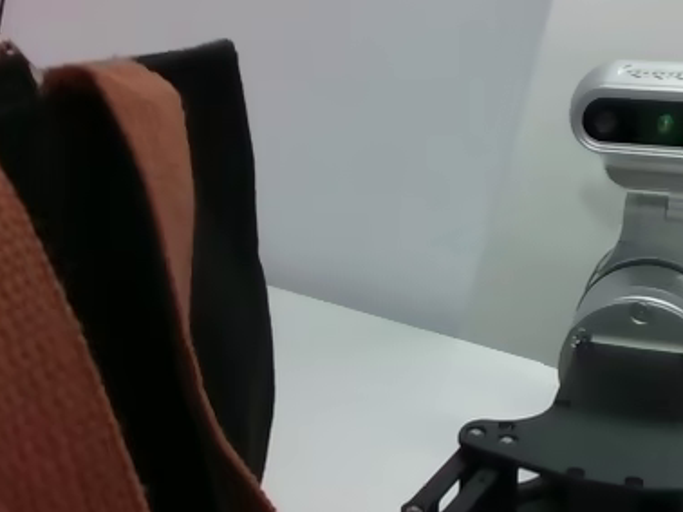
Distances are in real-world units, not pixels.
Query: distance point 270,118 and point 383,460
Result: It comes to 0.325 m.
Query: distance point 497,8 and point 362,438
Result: I'd say 0.362 m.
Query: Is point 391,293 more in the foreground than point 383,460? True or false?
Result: false
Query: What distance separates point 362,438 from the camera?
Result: That's 0.640 m.
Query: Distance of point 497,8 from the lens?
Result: I'd estimate 0.826 m.
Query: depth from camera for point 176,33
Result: It's about 0.828 m away.
